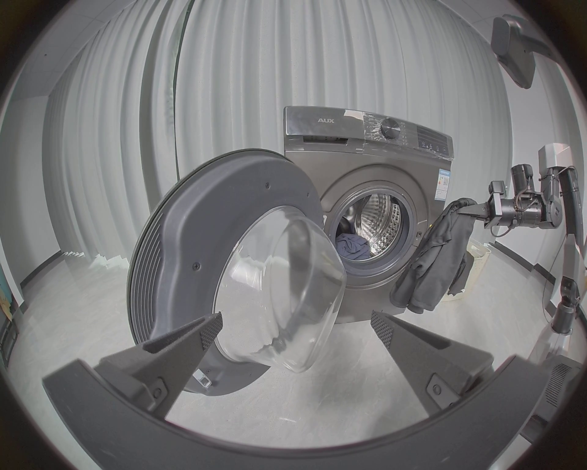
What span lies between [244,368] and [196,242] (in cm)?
24.3

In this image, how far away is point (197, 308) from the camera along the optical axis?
136 millimetres

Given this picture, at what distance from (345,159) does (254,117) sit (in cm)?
74.2

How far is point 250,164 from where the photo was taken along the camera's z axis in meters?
0.17

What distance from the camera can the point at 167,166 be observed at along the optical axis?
864 millimetres

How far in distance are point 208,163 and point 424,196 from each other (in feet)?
2.03

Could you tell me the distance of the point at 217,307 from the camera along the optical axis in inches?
6.32

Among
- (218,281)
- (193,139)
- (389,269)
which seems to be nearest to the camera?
(218,281)

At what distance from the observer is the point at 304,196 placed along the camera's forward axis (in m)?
0.30

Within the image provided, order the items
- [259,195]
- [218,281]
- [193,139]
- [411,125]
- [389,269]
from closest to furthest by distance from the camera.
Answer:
[218,281]
[259,195]
[411,125]
[389,269]
[193,139]

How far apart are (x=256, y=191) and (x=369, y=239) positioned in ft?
2.53

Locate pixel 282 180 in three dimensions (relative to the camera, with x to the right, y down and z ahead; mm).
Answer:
(-15, -80, 227)

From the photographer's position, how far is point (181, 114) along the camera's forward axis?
0.73m

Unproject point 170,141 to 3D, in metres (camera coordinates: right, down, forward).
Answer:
(-0.810, -0.619, 0.794)

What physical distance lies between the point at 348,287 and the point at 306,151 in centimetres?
49.9

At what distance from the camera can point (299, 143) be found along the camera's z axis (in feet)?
1.26

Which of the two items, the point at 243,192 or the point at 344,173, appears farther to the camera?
the point at 344,173

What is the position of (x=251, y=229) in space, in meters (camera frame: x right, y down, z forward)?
(-0.050, -0.006, 0.190)

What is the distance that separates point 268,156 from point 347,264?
1.539 feet

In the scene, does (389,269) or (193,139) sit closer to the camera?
(389,269)

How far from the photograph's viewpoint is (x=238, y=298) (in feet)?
0.56

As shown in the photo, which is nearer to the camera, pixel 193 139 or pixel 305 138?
pixel 305 138

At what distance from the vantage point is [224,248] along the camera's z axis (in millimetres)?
158
